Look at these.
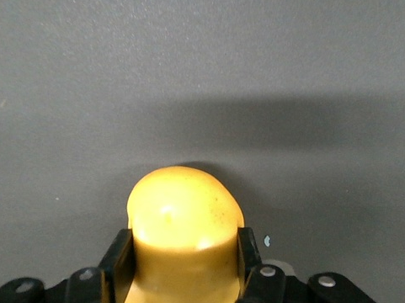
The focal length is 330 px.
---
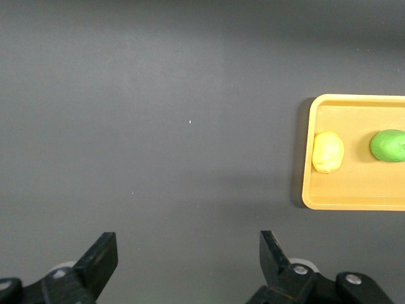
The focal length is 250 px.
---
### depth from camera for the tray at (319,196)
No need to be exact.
Around 582 millimeters.

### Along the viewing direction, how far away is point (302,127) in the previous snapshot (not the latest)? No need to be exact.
It's about 176 millimeters away.

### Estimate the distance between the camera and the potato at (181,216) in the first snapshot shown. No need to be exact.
Its depth is about 146 millimeters.

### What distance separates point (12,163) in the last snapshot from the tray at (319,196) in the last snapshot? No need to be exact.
I'd say 729 millimeters.

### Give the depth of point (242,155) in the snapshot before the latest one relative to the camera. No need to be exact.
Maybe 181 millimeters.

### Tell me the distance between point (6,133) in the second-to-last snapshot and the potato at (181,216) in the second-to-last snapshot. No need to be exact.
Somewhere around 116 millimeters.

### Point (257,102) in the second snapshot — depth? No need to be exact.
Approximately 554 millimeters.

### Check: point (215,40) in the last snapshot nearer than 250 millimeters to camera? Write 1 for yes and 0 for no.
0

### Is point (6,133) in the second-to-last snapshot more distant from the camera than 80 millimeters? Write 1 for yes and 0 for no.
1

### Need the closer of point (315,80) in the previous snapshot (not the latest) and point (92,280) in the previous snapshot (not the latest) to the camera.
It looks like point (92,280) in the previous snapshot (not the latest) is nearer.

